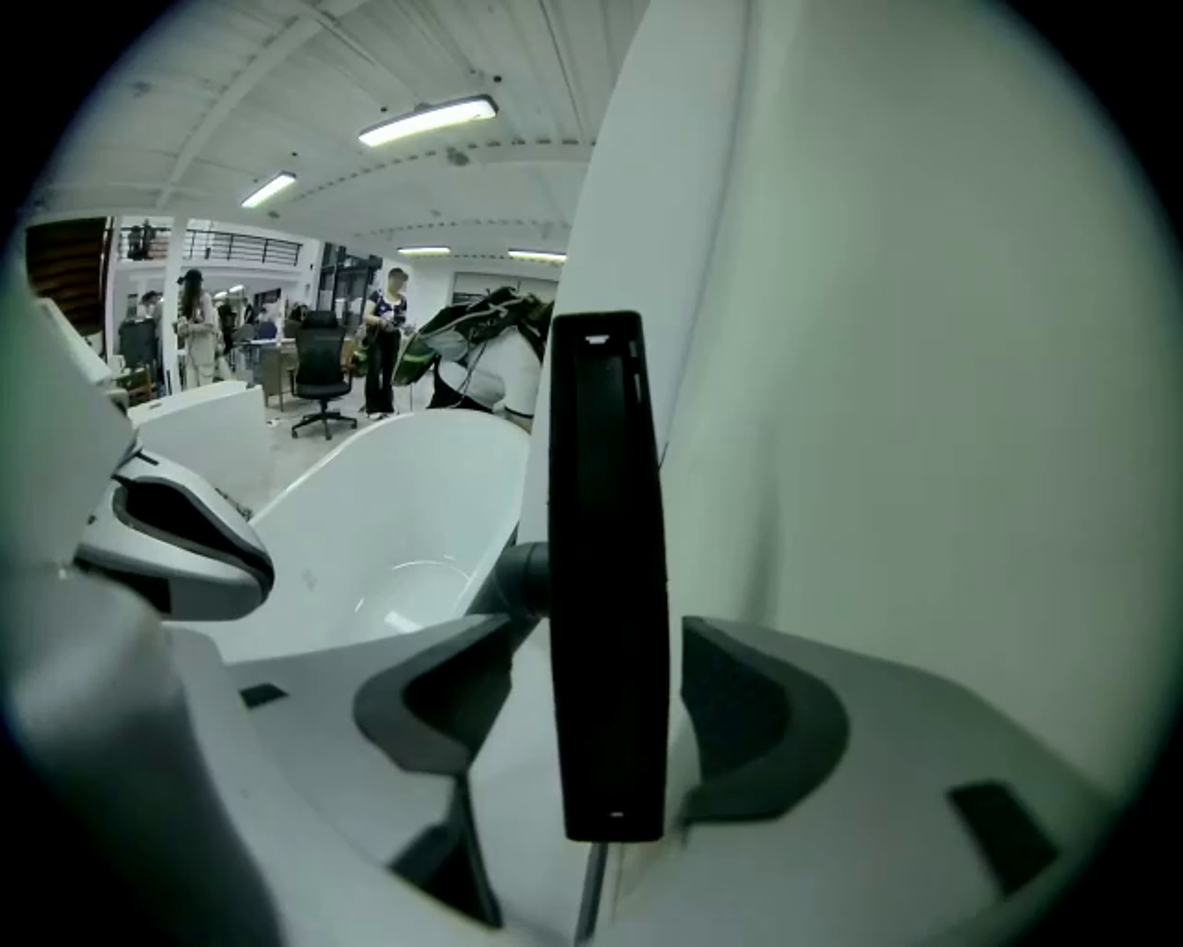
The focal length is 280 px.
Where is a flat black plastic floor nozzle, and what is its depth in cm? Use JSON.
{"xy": [607, 576], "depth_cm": 9.9}
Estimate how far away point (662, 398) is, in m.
0.367
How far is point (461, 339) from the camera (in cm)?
94.5
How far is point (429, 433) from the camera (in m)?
0.966
